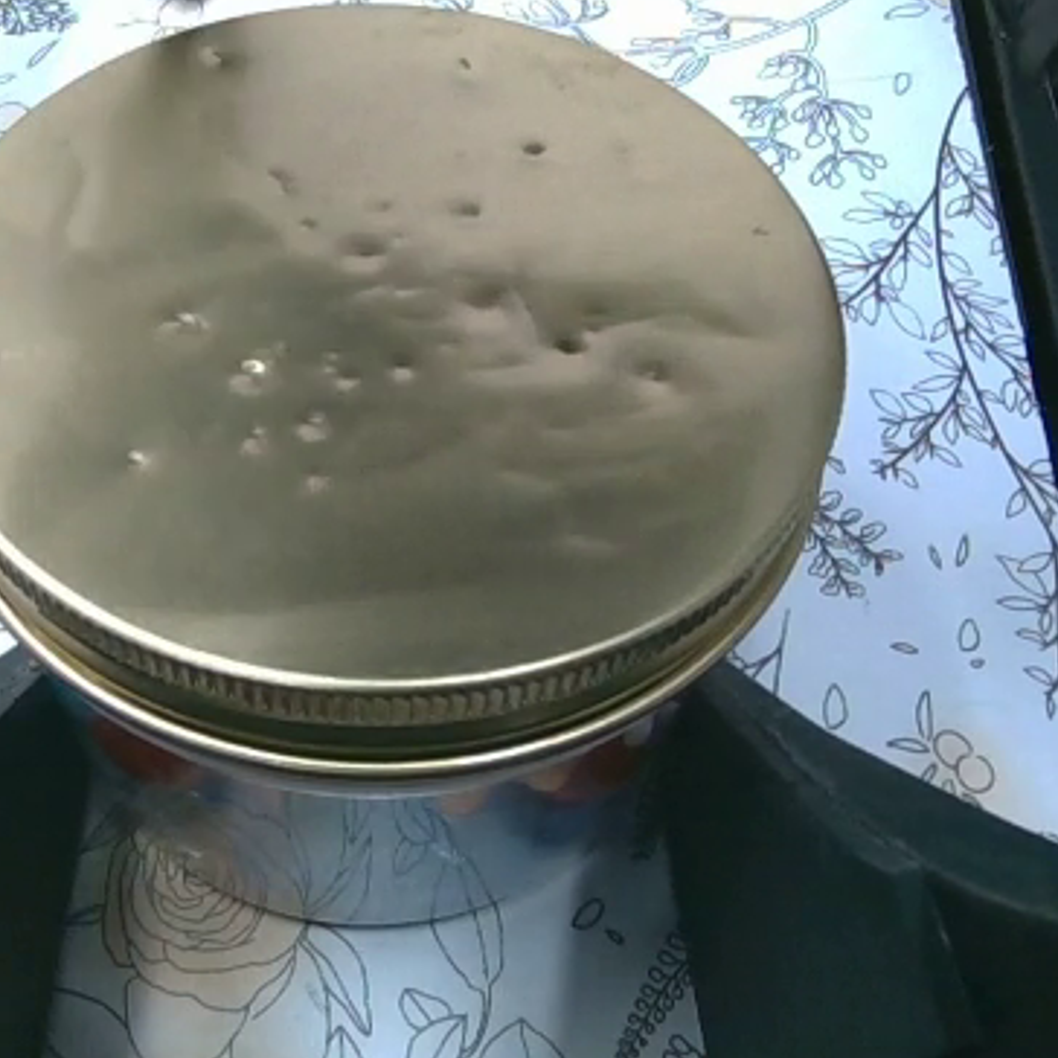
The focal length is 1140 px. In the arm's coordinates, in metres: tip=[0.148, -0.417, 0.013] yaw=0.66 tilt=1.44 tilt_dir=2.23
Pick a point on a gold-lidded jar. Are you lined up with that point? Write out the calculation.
Gold-lidded jar: pixel (379, 358)
Going straight down, the gripper lands at: (373, 660)
Offset right in the image ≈ 0.000 m
Offset up in the image ≈ -0.002 m
Image right, in the arm's axes = (cos(yaw), sin(yaw)) = (cos(0.66), sin(0.66)) = (0.790, 0.613)
Image up, in the arm's axes = (-sin(yaw), cos(yaw)) = (-0.613, 0.790)
Move = offset right × image right + offset up × image up = 0.000 × (0.790, 0.613) + (-0.002) × (-0.613, 0.790) = (0.001, -0.002) m
New position = tip + move = (0.148, -0.417) + (0.001, -0.002) = (0.149, -0.419) m
Distance to move = √(0.001² + (-0.002)²) = 0.002 m
Lined up (within 0.02 m)? 0.002 < 0.02, so yes
